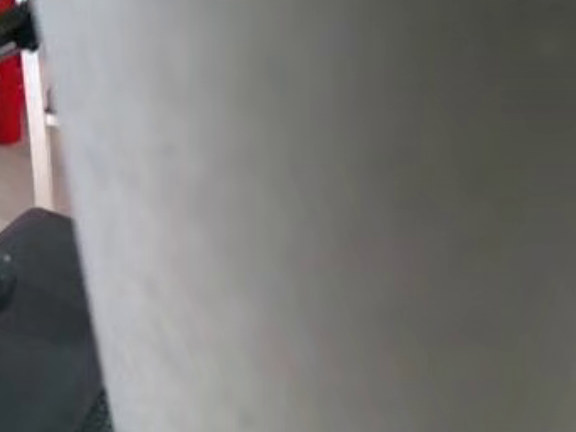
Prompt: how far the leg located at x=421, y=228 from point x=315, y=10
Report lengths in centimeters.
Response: around 1.6 cm

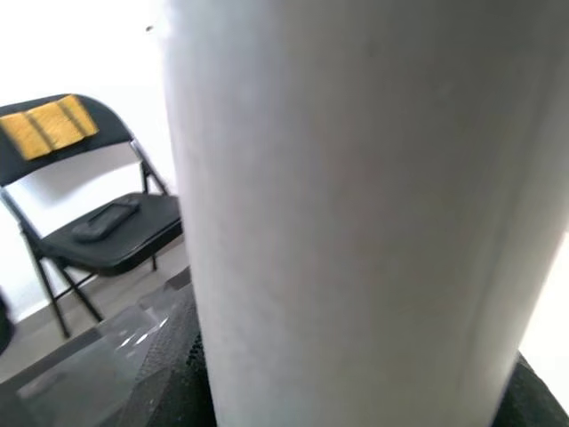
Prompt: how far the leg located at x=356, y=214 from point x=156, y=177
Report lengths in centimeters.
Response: around 119.8 cm

